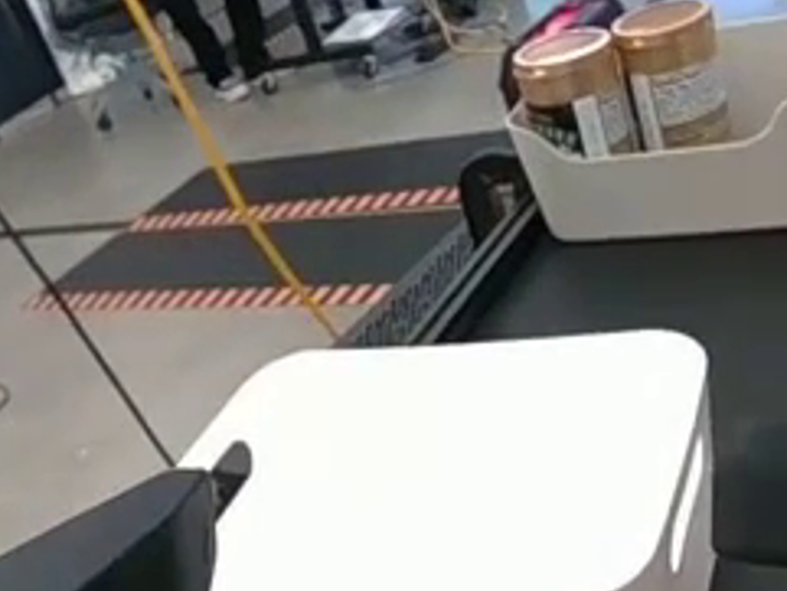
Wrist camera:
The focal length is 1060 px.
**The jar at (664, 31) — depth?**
approx. 58.7 cm

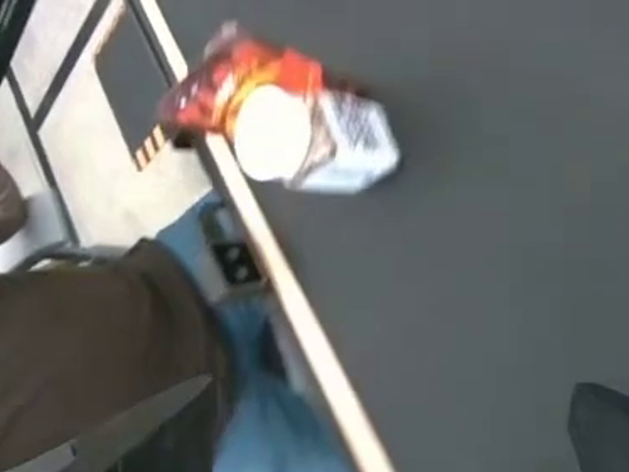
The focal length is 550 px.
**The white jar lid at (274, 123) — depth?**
approx. 29.4 cm

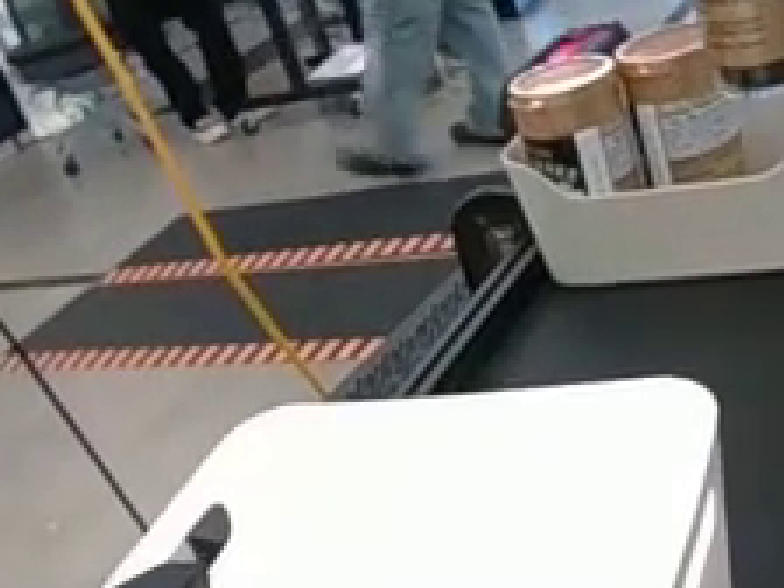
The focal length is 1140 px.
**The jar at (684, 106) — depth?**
approx. 58.4 cm

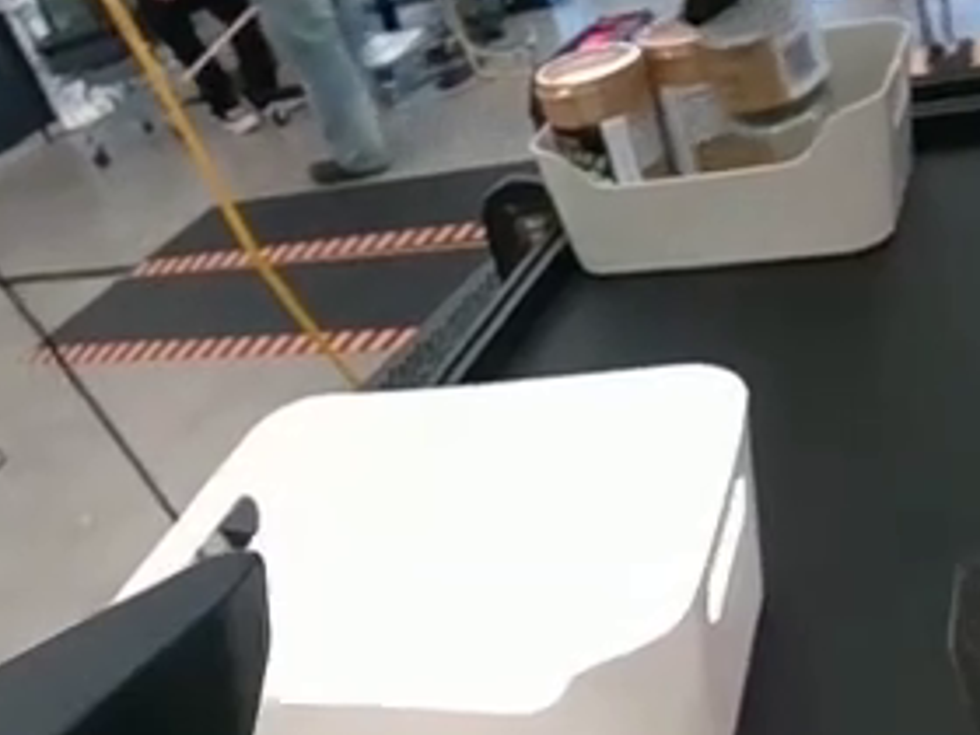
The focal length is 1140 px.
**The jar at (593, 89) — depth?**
approx. 59.9 cm

